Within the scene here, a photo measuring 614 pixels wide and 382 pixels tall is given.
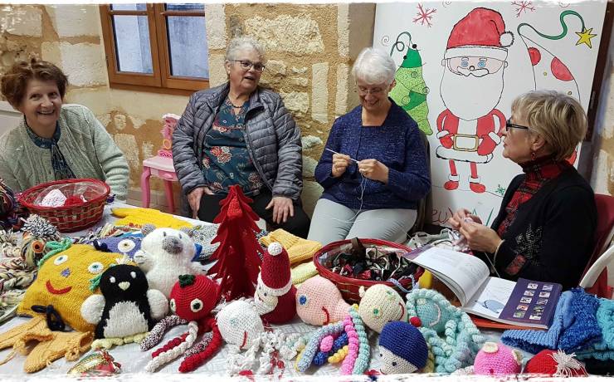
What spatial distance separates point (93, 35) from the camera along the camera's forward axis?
3.79 m

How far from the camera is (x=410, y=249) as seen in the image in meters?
1.36

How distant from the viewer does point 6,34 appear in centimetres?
361

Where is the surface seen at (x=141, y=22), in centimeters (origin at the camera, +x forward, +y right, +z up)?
(366, -134, 136)

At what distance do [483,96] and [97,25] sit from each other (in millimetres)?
3167

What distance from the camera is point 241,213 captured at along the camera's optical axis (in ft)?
3.99

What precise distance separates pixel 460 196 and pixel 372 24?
1131 millimetres

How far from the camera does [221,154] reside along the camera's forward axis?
261cm

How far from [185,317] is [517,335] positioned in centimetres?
81

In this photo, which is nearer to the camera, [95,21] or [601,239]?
[601,239]

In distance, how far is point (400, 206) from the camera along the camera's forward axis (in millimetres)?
2256

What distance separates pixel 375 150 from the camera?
2.25 m

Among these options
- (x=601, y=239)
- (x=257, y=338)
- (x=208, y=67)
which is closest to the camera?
(x=257, y=338)

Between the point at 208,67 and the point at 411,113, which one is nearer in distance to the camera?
the point at 411,113

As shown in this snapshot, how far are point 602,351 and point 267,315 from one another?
763mm

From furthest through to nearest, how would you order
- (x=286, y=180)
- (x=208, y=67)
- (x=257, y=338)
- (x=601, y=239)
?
(x=208, y=67) > (x=286, y=180) > (x=601, y=239) > (x=257, y=338)

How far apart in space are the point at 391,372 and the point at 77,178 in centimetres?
162

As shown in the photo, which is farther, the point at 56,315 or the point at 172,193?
the point at 172,193

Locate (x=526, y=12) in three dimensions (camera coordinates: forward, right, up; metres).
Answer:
(2.23, 1.09, 0.88)

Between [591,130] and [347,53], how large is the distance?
1.31 m

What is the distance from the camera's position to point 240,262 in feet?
4.05

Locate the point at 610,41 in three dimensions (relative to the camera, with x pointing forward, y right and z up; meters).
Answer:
(2.12, 1.43, 0.70)

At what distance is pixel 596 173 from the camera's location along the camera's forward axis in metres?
2.22
